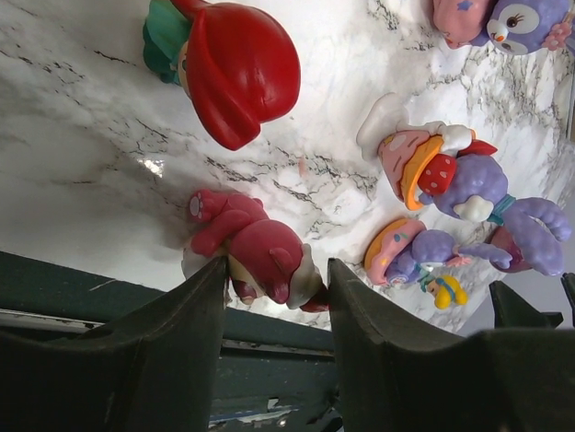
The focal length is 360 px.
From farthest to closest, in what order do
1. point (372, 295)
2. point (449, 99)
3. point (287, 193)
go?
point (449, 99), point (287, 193), point (372, 295)

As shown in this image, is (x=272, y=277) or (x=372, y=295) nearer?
(x=372, y=295)

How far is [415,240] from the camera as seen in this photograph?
26.4 centimetres

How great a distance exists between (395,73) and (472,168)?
6.6 centimetres

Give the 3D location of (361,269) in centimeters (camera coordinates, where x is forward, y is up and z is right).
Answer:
(29.3, -4.4, 6.0)

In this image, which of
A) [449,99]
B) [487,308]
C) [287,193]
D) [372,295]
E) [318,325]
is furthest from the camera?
[487,308]

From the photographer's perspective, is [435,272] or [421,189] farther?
[435,272]

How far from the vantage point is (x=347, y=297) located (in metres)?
0.10

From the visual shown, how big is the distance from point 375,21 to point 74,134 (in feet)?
0.45

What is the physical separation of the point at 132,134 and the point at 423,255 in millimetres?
207

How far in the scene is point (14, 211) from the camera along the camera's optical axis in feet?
0.39

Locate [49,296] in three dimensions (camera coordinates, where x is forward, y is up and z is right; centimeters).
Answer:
(14.6, -3.3, -9.7)

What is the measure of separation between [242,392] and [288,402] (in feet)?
0.29

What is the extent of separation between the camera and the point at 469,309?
0.64 meters

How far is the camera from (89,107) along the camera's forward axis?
0.12 m

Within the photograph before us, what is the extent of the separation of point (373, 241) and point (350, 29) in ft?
0.53

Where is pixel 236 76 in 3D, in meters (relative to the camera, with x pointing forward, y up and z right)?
(0.089, 0.034, -0.012)

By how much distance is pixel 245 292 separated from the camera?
145mm

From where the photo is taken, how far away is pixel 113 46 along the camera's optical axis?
11.2 centimetres

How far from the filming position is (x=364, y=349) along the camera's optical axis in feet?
0.24

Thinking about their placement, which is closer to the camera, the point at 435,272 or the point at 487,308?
the point at 435,272

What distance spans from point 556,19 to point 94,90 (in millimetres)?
181

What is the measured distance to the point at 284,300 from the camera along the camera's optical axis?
0.457 feet
